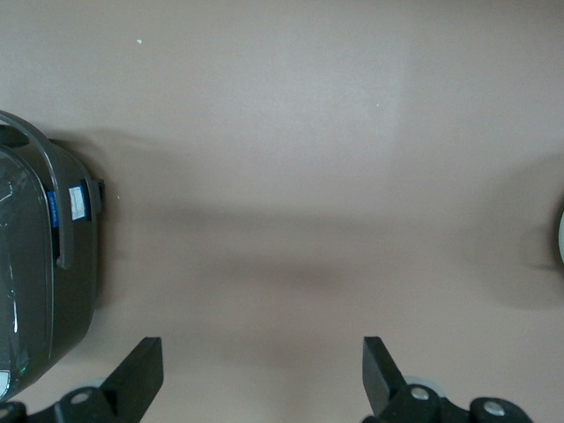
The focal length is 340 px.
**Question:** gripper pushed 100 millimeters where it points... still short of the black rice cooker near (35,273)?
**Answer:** Yes

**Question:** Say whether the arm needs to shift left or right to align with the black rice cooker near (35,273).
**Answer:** Left

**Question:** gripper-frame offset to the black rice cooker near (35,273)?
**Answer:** Left 303 millimeters; down 34 millimeters; forward 258 millimeters

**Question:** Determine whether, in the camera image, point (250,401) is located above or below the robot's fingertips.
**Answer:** Below

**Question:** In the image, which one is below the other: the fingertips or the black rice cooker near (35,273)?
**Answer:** The fingertips

